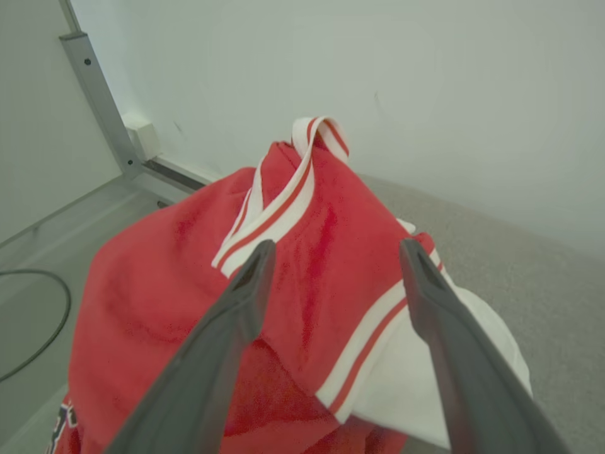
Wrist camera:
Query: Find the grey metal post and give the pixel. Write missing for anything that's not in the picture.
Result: [94, 95]
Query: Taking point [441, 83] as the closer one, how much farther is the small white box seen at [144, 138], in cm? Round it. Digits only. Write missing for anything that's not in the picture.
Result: 35
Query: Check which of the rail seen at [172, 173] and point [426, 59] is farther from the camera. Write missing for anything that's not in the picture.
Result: rail seen at [172, 173]
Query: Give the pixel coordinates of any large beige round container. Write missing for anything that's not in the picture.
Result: missing
